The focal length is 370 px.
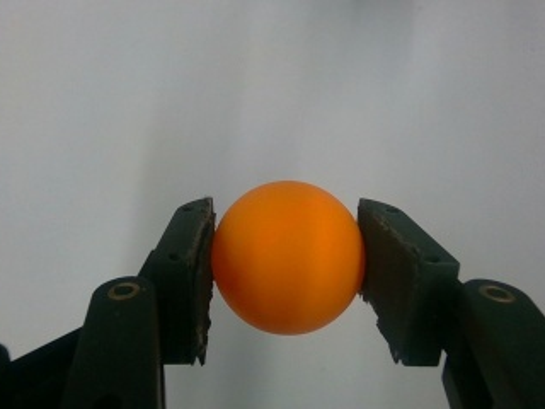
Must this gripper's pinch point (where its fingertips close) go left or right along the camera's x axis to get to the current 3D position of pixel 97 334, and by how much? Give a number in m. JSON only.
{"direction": "left", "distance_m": 0.030}

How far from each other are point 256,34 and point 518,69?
0.180 meters

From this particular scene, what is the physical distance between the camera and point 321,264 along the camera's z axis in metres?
0.073

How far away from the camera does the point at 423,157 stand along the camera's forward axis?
244 mm

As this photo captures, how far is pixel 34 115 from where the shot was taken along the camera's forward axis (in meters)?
0.300

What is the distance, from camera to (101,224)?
27.0 centimetres

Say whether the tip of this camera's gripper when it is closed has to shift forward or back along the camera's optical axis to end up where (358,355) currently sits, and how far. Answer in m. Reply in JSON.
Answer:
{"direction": "forward", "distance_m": 0.112}

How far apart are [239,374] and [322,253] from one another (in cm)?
19.0

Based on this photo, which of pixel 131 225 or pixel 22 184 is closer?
pixel 131 225

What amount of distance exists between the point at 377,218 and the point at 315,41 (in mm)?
226

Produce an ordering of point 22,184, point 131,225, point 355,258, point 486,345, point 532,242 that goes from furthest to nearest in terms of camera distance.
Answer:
point 22,184
point 131,225
point 532,242
point 355,258
point 486,345

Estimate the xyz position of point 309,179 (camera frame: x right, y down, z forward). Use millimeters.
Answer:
(24, -17, 252)

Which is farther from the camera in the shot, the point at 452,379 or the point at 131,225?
the point at 131,225

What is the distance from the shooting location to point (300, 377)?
0.746 feet

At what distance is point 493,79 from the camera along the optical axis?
0.247 meters

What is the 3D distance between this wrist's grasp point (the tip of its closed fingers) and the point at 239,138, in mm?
165

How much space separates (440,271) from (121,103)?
0.283 m

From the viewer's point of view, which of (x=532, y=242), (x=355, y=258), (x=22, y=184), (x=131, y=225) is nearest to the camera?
(x=355, y=258)

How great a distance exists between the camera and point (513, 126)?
239mm

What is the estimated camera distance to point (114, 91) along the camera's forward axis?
0.958ft

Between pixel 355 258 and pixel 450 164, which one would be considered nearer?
pixel 355 258

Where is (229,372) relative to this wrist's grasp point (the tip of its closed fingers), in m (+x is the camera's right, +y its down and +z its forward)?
(-0.032, 0.100, 0.121)

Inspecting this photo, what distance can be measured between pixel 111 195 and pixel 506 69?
0.287 metres

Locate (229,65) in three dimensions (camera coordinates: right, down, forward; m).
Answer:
(-0.033, -0.106, 0.280)

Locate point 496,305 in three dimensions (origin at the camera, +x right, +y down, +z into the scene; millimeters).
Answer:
(38, 17, 65)

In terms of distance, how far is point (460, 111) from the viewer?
24.6 centimetres

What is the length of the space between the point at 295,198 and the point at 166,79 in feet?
0.800
